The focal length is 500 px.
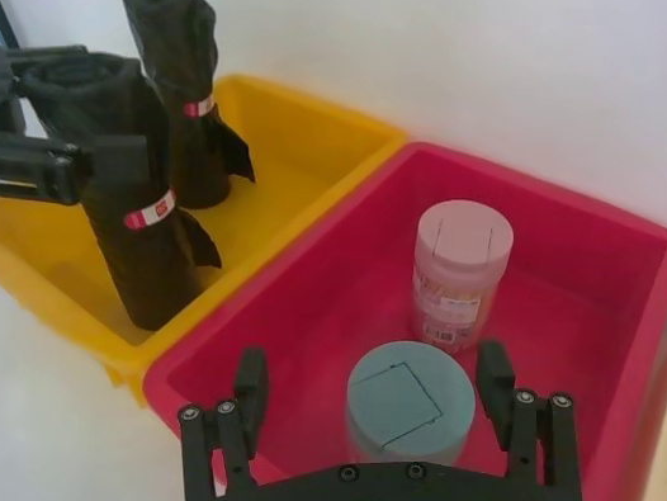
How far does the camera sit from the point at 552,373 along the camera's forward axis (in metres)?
0.286

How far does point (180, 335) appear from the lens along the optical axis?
229 mm

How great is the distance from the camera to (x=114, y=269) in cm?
27.8

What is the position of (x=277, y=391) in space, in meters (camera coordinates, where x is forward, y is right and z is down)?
(0.283, -0.032, 0.080)

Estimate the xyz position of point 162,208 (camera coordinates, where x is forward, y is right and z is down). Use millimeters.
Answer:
(257, -87, -21)

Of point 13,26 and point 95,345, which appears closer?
point 95,345

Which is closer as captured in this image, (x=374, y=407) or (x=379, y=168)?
(x=374, y=407)

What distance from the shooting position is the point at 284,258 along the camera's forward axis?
10.42 inches

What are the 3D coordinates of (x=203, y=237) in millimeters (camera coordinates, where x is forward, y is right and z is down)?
(316, -82, -8)

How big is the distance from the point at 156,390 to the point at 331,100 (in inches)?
10.67

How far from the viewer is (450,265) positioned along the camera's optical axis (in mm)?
248

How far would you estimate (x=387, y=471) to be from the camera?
0.109 m

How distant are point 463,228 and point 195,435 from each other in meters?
0.173

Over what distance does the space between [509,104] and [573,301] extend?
13.5 cm

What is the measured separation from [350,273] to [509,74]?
0.514 ft

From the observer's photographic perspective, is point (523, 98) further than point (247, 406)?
Yes

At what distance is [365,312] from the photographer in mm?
321

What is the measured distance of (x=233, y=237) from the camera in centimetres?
37.7

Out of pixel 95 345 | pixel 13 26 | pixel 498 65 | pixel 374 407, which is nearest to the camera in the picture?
pixel 374 407

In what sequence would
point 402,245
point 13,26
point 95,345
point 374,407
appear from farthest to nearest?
point 13,26 > point 402,245 > point 95,345 > point 374,407

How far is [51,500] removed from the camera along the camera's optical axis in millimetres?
253

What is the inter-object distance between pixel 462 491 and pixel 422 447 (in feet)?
0.244

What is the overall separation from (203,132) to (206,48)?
61mm
